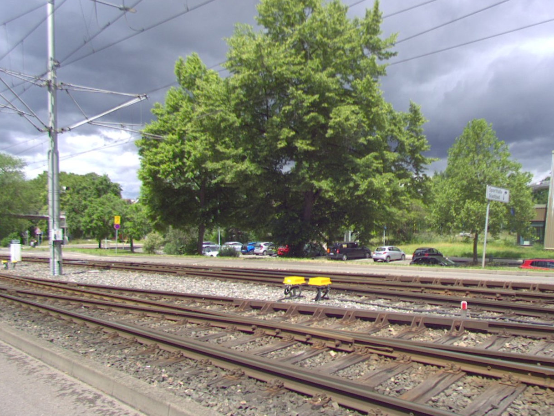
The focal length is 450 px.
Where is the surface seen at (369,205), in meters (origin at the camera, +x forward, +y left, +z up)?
(22.33, -4.64, 0.11)

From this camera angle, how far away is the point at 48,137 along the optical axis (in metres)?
18.3

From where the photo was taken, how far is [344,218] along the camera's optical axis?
87.3 ft

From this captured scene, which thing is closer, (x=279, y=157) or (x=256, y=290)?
(x=256, y=290)

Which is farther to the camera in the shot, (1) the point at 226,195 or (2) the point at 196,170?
(1) the point at 226,195

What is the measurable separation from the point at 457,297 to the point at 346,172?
51.1 ft

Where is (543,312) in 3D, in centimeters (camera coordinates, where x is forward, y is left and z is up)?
(678, -427, -162)

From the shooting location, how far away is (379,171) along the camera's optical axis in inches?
911

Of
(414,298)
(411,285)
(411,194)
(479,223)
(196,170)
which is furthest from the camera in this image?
(479,223)

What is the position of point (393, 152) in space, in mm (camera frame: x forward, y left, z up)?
(23226, -6056, 2781)

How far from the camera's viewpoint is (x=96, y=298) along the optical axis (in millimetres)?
11393

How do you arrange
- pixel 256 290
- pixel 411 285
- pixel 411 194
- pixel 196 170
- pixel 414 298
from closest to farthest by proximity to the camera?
pixel 414 298
pixel 411 285
pixel 256 290
pixel 411 194
pixel 196 170

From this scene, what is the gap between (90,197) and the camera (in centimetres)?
7626

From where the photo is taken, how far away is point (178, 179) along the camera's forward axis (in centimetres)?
3347

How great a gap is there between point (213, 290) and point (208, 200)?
22265mm

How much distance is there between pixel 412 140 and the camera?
2480cm

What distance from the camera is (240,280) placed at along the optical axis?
13.6m

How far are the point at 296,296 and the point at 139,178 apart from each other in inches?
974

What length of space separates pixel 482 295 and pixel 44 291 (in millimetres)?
11929

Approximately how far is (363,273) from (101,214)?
50213 mm

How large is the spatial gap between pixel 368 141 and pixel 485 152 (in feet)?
56.4

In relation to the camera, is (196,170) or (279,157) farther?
(196,170)

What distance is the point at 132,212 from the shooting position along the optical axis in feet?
200
